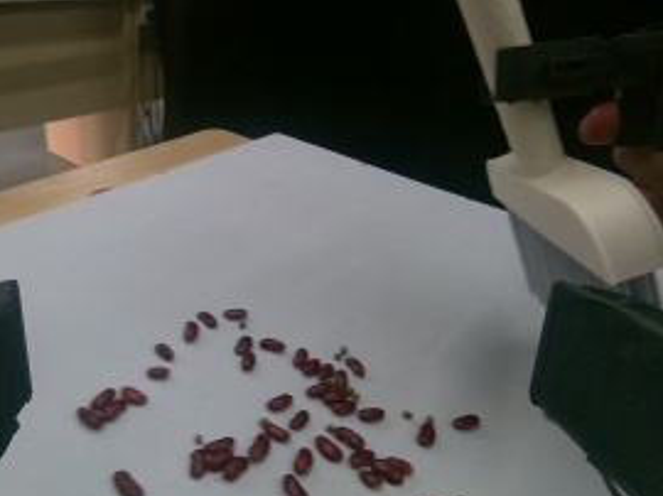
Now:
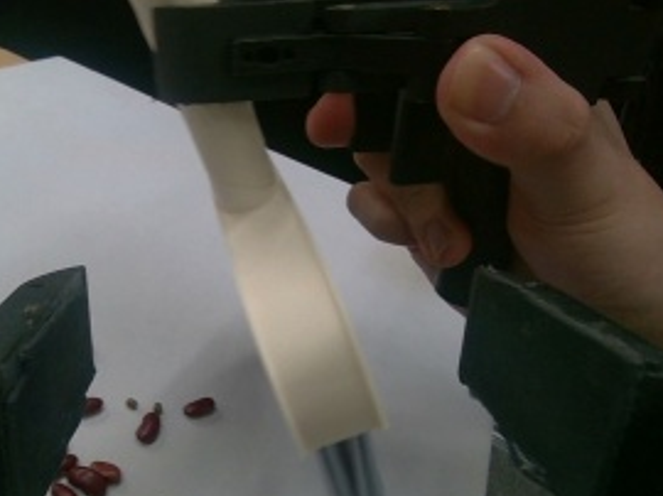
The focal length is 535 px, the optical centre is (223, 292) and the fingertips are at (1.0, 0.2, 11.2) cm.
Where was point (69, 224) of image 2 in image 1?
[323, 266]
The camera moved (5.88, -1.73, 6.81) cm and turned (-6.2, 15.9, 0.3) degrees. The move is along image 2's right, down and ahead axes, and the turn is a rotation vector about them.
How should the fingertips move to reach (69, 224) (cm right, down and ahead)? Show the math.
Match in image 1: (323, 266)
Lens distortion: small
Without the rotation = (323, 266) rotated by (6.2, -15.9, -0.3) degrees = (173, 208)
Disparity in x = 173 - 69 = 104 px
Pixels from centre = 173 - 223 = -50 px
Depth = (focal length * move right - pixels from centre * move ahead) / disparity = (535 * 5.88 - (-50) * 6.81) / 104 = (3145.8 - (-340.5)) / 104 = 3486.3 / 104 = 33.5 cm
Right of the camera = (x - centre x) * depth / focal length = (69 - 223) * 33.5 / 535 = -9.6 cm
Down from the camera = (y - centre y) * depth / focal length = (224 - 292) * 33.5 / 535 = -4.3 cm
Offset = (right, down, depth) - fingertips = (-9.6, -4.3, 33.5) - (1.0, 0.2, 11.2) = (-10.6, -4.5, 22.3) cm
Between the fingers? no
